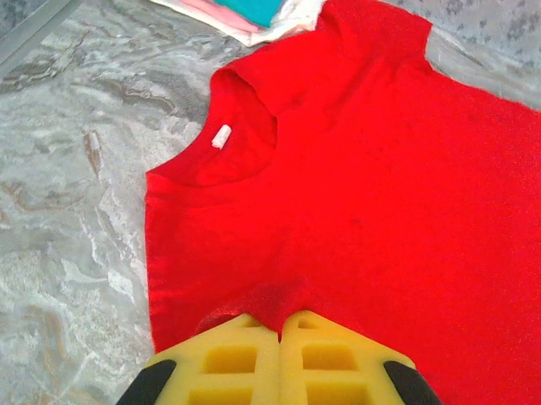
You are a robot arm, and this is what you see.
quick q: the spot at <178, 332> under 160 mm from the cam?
no
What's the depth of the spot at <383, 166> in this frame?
About 369 mm.
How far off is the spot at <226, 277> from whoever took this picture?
Roughly 275 mm from the viewpoint.
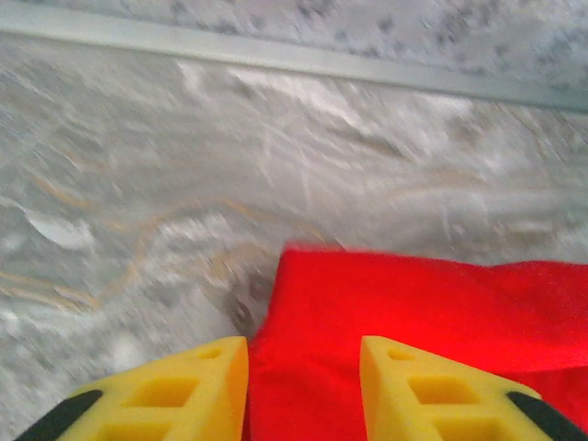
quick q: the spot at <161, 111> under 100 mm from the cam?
no
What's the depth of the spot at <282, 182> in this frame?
About 219 mm.
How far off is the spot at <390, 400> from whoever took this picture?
Roughly 64 mm from the viewpoint.
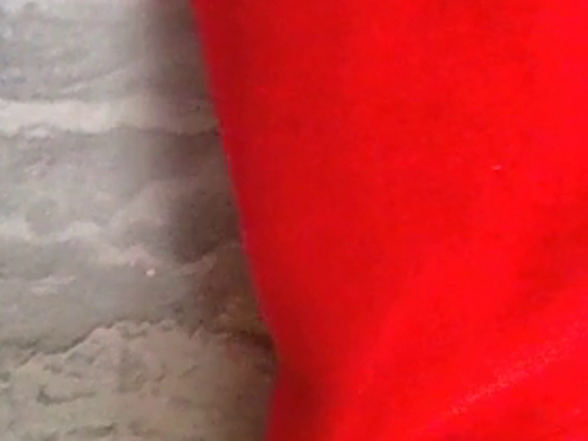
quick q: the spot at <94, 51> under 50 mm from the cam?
no
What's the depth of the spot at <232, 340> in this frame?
About 87 mm.
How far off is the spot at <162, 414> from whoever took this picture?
Roughly 85 mm from the viewpoint.
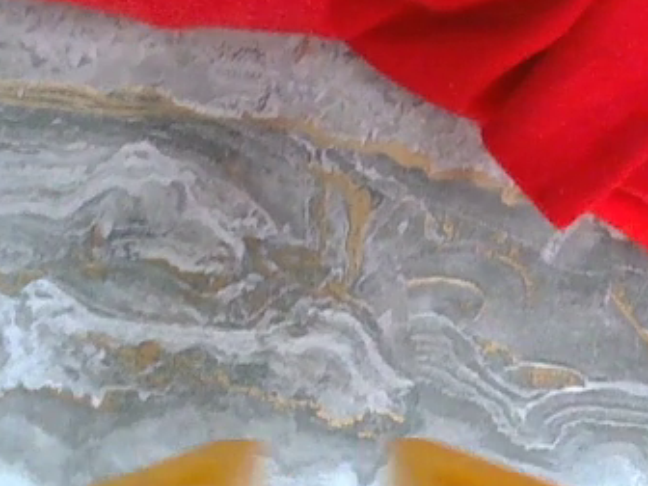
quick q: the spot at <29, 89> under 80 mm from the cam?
no
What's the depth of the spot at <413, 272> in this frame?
About 149 mm.
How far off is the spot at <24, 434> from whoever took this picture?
Roughly 145 mm from the viewpoint.
